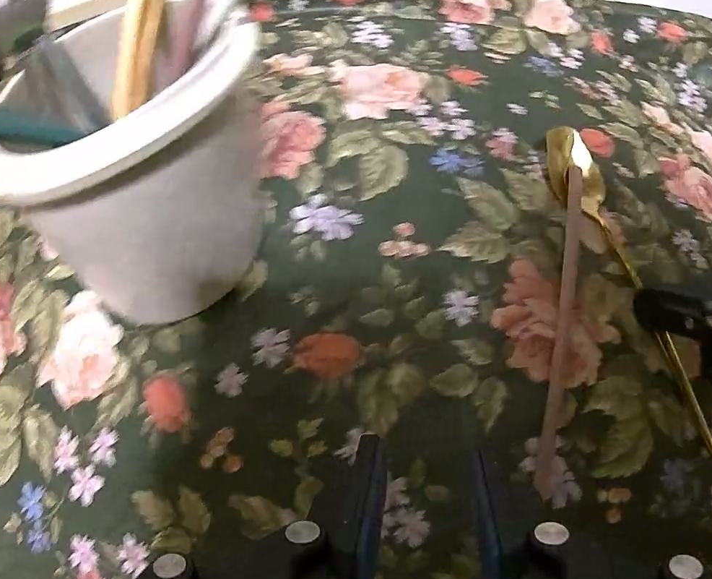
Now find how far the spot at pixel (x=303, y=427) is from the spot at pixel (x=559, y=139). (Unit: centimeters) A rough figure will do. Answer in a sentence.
The Euclidean distance from the spot at pixel (x=559, y=139) to the spot at pixel (x=303, y=427) measures 19 cm.
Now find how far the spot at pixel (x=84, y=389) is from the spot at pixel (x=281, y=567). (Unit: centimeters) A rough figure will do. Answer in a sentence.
The Euclidean distance from the spot at pixel (x=281, y=567) to the spot at pixel (x=84, y=389) measures 13 cm.
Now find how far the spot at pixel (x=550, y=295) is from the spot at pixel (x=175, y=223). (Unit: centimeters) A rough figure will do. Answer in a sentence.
The Euclidean distance from the spot at pixel (x=175, y=223) to the spot at pixel (x=550, y=295) measures 15 cm.
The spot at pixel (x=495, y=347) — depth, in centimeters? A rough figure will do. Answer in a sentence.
The spot at pixel (x=495, y=347) is at a depth of 16 cm.
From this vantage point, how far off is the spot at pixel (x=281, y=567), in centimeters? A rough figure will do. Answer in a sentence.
The camera sees the spot at pixel (x=281, y=567) at a depth of 6 cm.
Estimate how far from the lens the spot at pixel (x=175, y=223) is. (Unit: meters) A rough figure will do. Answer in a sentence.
From the lens, the spot at pixel (x=175, y=223) is about 0.12 m away.
